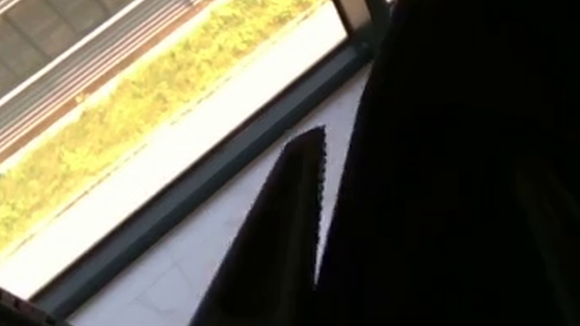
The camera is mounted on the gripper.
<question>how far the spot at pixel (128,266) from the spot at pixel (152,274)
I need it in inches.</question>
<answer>2.8</answer>
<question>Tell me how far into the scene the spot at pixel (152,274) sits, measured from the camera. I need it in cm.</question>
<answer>127.9</answer>
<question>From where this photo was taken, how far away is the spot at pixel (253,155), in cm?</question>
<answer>135.4</answer>
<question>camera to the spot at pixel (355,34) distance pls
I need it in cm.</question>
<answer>136.5</answer>
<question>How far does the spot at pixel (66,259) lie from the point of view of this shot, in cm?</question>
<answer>134.8</answer>
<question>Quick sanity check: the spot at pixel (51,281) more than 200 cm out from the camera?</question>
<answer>no</answer>
